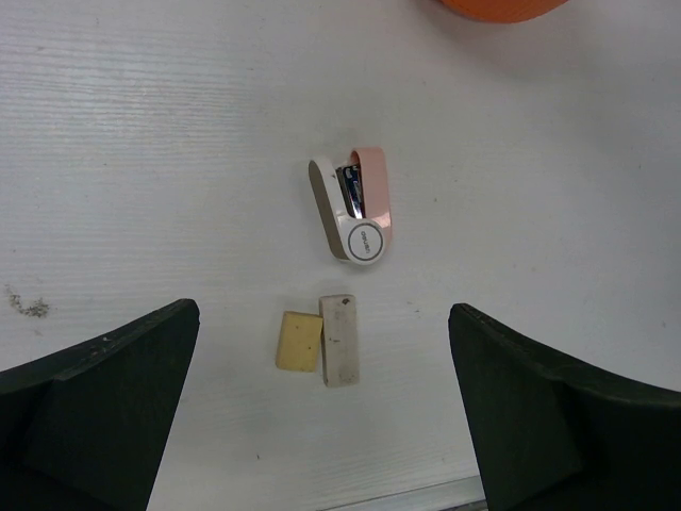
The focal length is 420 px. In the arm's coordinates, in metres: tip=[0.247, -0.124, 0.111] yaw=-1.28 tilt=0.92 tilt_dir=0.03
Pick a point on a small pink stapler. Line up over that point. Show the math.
Small pink stapler: pixel (351, 191)
Where the gripper would land: (273, 289)
Offset right in the image ~ 0.039 m
Offset up in the image ~ 0.055 m
Image right, in the arm's axes = (cos(yaw), sin(yaw)) = (cos(-1.28), sin(-1.28)) = (0.287, -0.958)
Image up, in the arm's axes = (-sin(yaw), cos(yaw)) = (0.958, 0.287)
Move = offset right * image right + offset up * image up = 0.039 * (0.287, -0.958) + 0.055 * (0.958, 0.287) = (0.064, -0.022) m
Goal = tip + move = (0.247, -0.124) + (0.064, -0.022) = (0.311, -0.146) m
Distance to move = sqrt(0.064**2 + (-0.022)**2) = 0.068 m
Lined up before moving (within 0.02 m)? 0.068 >= 0.02, so no
